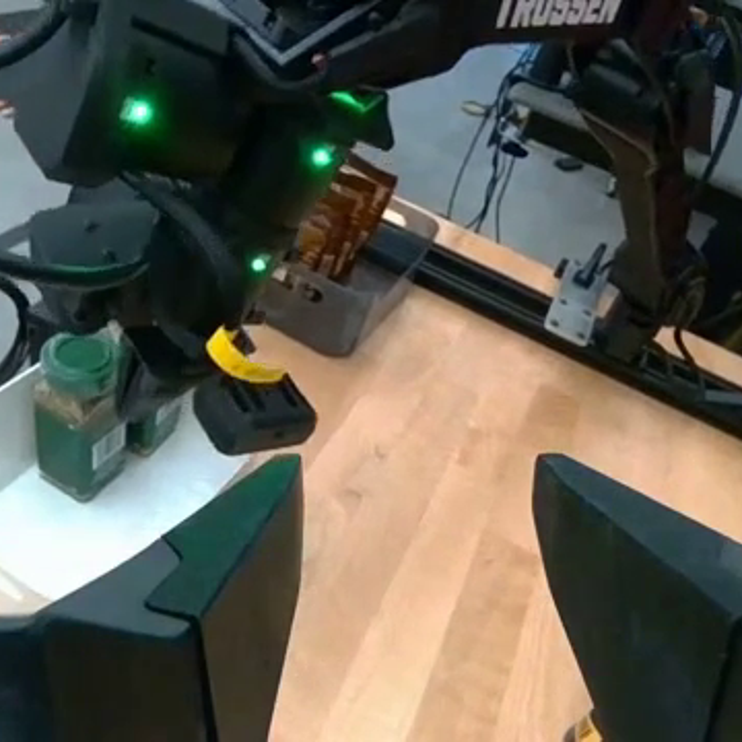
- If the image were rotated a full 360 degrees, which side would the white tray seen at (21, 545) be on, left or right?
- left
- A puck slides from the white tray seen at (21, 545) horizontally toward the left border of the image. Will it go over the image's central vertical line?
- no
- If something struck the green-lidded jar seen at (81, 425) on its right as seen in the photo, would the green-lidded jar seen at (81, 425) move toward the middle or the edge of the frame?
- the edge
